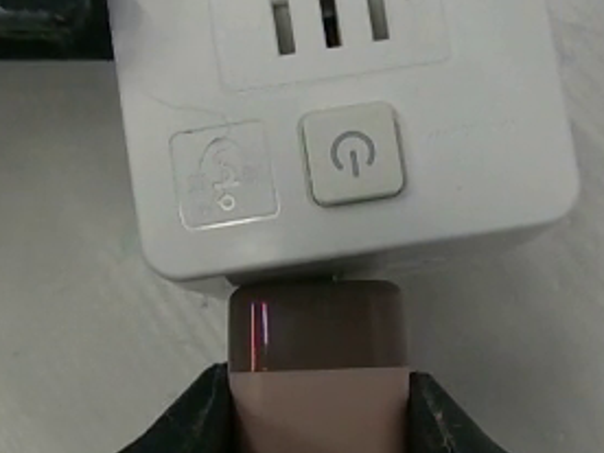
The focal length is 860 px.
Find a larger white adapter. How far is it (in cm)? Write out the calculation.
Pixel: (340, 79)
Endpoints: (118, 83), (547, 22)
Size in pixels = √((547 − 118)² + (83 − 22)²) = 433 px
Physical size ≈ 5.8 cm
Distance from the camera = focal length × physical size ÷ size in pixels = 860 × 5.8 ÷ 433 = 11.5 cm
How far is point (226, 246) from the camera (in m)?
0.11
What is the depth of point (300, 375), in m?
0.13
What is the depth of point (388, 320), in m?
0.13
